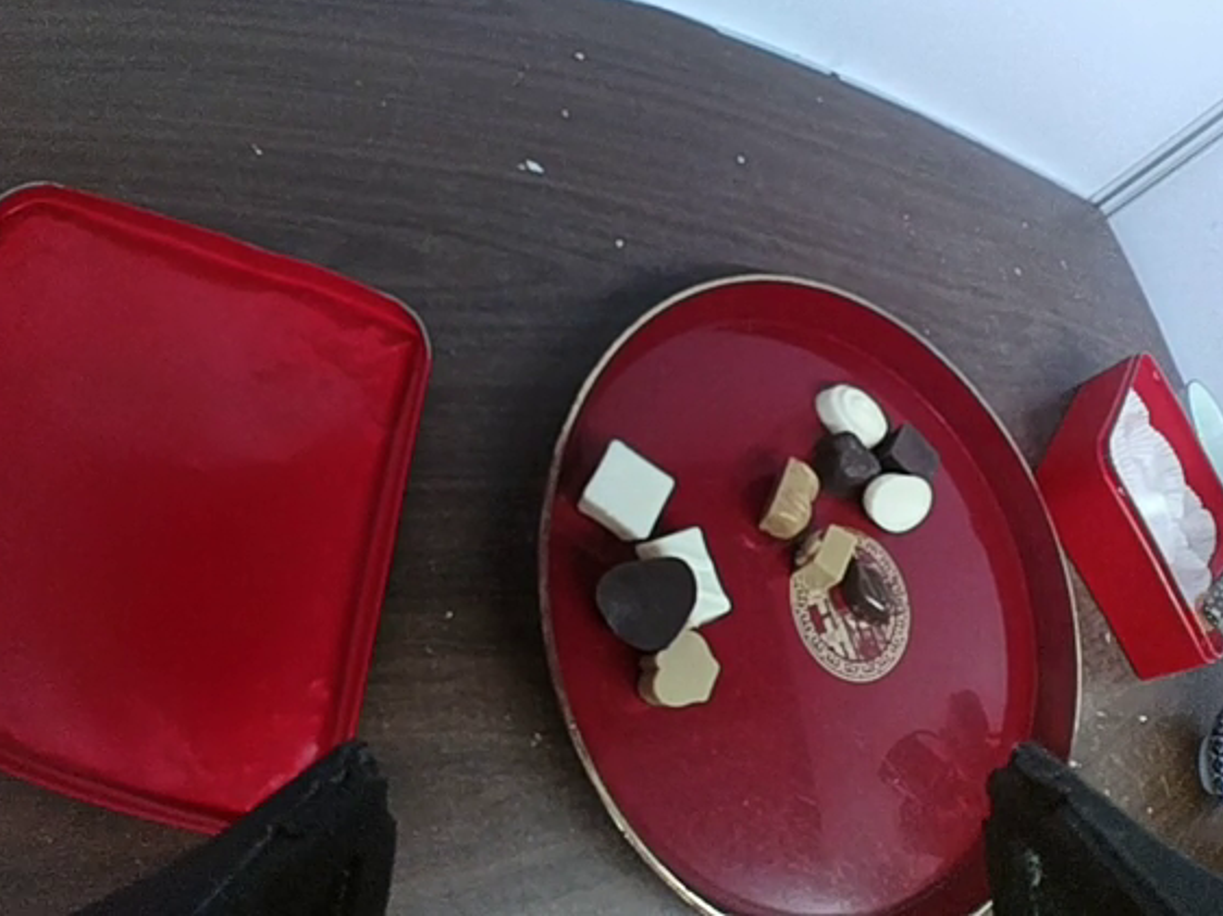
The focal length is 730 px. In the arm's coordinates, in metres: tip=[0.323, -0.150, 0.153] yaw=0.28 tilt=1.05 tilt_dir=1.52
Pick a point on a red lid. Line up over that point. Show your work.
Red lid: pixel (196, 403)
Going straight down, the gripper lands at: (460, 791)
Gap right in the image ≈ -0.108 m
Gap up in the image ≈ 0.105 m
Image right, in the arm's axes = (cos(yaw), sin(yaw)) = (cos(0.28), sin(0.28)) = (0.961, 0.276)
Image up, in the arm's axes = (-sin(yaw), cos(yaw)) = (-0.276, 0.961)
Move = gap right × image right + gap up × image up = -0.108 × (0.961, 0.276) + 0.105 × (-0.276, 0.961) = (-0.133, 0.071) m
Goal = tip + move = (0.323, -0.150) + (-0.133, 0.071) = (0.190, -0.079) m
Length of the move = √((-0.133)² + 0.071²) = 0.151 m
Lined up to begin with (within 0.02 m)? 0.151 ≥ 0.02, so no
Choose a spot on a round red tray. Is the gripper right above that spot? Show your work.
Round red tray: pixel (821, 790)
Going straight down, the gripper lands at: (460, 791)
Gap right in the image ≈ 0.141 m
Gap up in the image ≈ 0.005 m
Image right, in the arm's axes = (cos(yaw), sin(yaw)) = (cos(0.28), sin(0.28)) = (0.961, 0.276)
Image up, in the arm's axes = (-sin(yaw), cos(yaw)) = (-0.276, 0.961)
Move = gap right × image right + gap up × image up = 0.141 × (0.961, 0.276) + 0.005 × (-0.276, 0.961) = (0.134, 0.044) m
Goal = tip + move = (0.323, -0.150) + (0.134, 0.044) = (0.457, -0.106) m
Length of the move = √(0.134² + 0.044²) = 0.141 m
Lined up (within 0.02 m)? 0.141 ≥ 0.02, so no
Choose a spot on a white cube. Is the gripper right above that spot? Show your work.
White cube: pixel (627, 492)
Going straight down, the gripper lands at: (460, 791)
Gap right in the image ≈ 0.043 m
Gap up in the image ≈ 0.106 m
Image right, in the arm's axes = (cos(yaw), sin(yaw)) = (cos(0.28), sin(0.28)) = (0.961, 0.276)
Image up, in the arm's axes = (-sin(yaw), cos(yaw)) = (-0.276, 0.961)
Move = gap right × image right + gap up × image up = 0.043 × (0.961, 0.276) + 0.106 × (-0.276, 0.961) = (0.012, 0.114) m
Goal = tip + move = (0.323, -0.150) + (0.012, 0.114) = (0.335, -0.036) m
Length of the move = √(0.012² + 0.114²) = 0.115 m
Lined up (within 0.02 m)? 0.115 ≥ 0.02, so no
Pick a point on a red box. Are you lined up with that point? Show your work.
Red box: pixel (1165, 638)
Going straight down, the gripper lands at: (460, 791)
Gap right in the image ≈ 0.422 m
Gap up in the image ≈ 0.077 m
Image right, in the arm's axes = (cos(yaw), sin(yaw)) = (cos(0.28), sin(0.28)) = (0.961, 0.276)
Image up, in the arm's axes = (-sin(yaw), cos(yaw)) = (-0.276, 0.961)
Move = gap right × image right + gap up × image up = 0.422 × (0.961, 0.276) + 0.077 × (-0.276, 0.961) = (0.384, 0.190) m
Goal = tip + move = (0.323, -0.150) + (0.384, 0.190) = (0.707, 0.040) m
Length of the move = √(0.384² + 0.190²) = 0.428 m
Lined up (within 0.02 m)? 0.428 ≥ 0.02, so no
